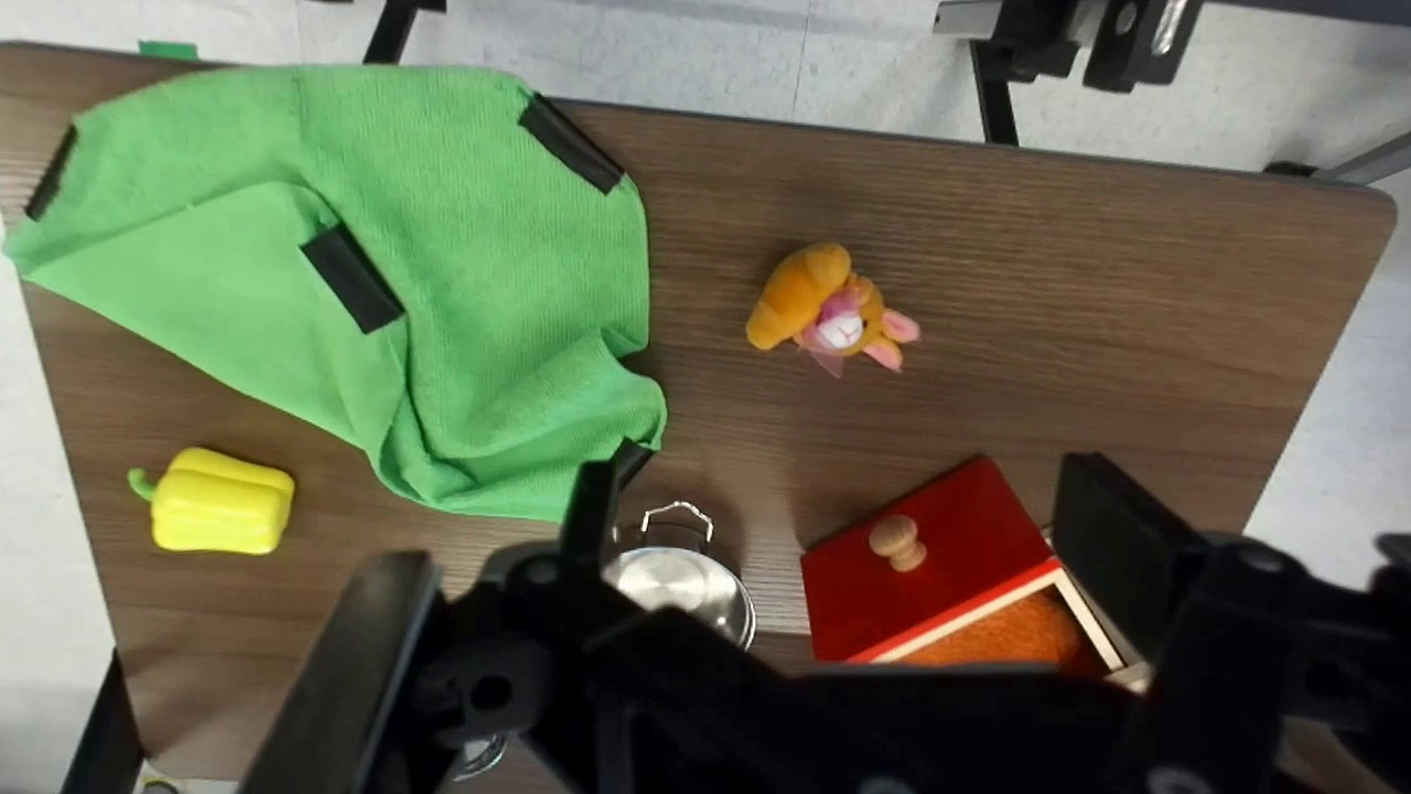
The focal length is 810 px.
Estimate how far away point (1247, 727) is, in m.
0.075
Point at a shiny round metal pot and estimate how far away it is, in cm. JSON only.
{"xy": [664, 571], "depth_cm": 45.4}
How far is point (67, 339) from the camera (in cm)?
40.1
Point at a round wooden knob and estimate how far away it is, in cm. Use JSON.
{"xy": [894, 544], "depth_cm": 37.3}
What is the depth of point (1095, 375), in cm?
40.1
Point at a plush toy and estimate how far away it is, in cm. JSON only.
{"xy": [820, 310], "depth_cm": 35.6}
